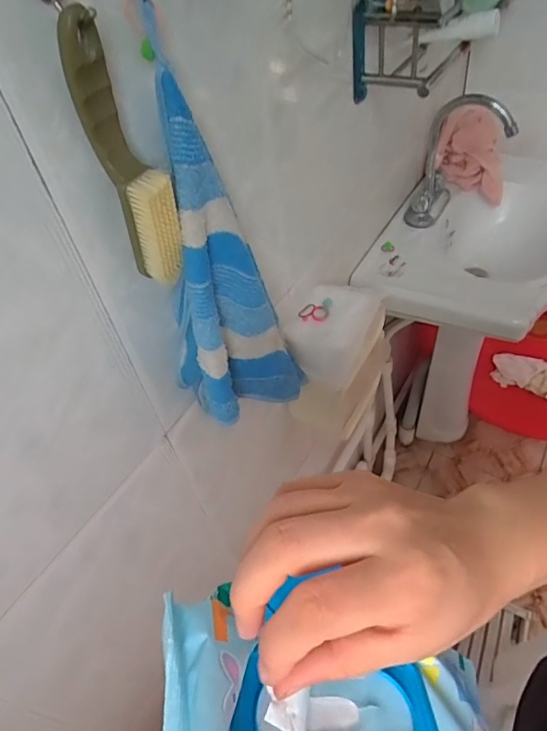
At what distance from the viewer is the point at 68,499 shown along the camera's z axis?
1.723 ft

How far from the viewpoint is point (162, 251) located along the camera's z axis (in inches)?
17.51

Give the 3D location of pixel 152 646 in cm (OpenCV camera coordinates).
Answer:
(-18.1, 42.0, 76.1)

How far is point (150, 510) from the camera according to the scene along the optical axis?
663 mm

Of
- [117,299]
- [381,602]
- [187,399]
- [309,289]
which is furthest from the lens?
[309,289]

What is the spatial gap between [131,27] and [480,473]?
140.1cm

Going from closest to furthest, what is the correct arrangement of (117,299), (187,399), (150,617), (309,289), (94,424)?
1. (117,299)
2. (94,424)
3. (187,399)
4. (150,617)
5. (309,289)

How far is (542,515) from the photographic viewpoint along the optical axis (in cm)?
25.0

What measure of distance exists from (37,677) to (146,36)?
2.112ft

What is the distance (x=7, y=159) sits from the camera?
354 mm

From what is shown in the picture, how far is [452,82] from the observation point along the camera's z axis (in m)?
0.873

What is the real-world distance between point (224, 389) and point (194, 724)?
34.5 centimetres

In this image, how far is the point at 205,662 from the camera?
0.686ft

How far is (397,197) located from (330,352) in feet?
1.938

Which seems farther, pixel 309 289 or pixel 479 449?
pixel 479 449

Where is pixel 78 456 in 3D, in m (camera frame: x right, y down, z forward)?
(-0.199, 0.093, 0.521)

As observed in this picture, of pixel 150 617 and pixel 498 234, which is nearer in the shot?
pixel 150 617

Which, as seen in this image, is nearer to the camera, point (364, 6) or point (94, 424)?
point (94, 424)

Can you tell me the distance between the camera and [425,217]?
1067 mm

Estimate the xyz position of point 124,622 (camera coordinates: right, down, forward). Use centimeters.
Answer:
(-20.5, 35.5, 70.4)

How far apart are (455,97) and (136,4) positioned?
770 millimetres

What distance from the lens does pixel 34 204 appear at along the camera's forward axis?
0.382m

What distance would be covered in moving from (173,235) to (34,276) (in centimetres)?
12.0
